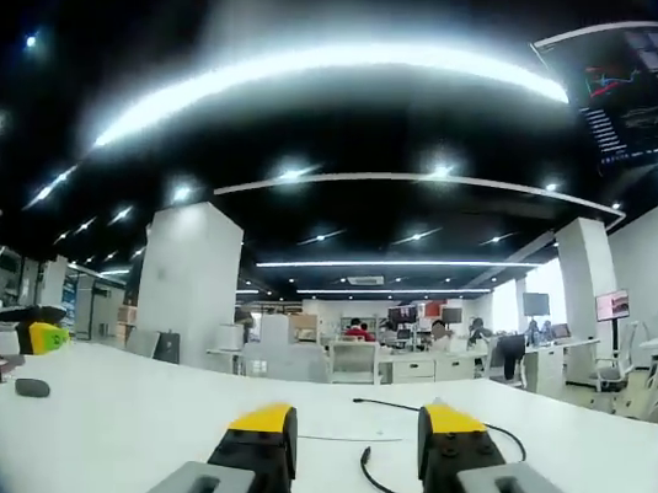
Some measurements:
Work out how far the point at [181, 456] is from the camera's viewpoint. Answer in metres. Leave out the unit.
0.245
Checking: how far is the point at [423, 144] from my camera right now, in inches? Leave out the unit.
101.1
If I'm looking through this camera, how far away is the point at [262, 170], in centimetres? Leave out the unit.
318.0
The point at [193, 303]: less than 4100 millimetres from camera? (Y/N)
Y
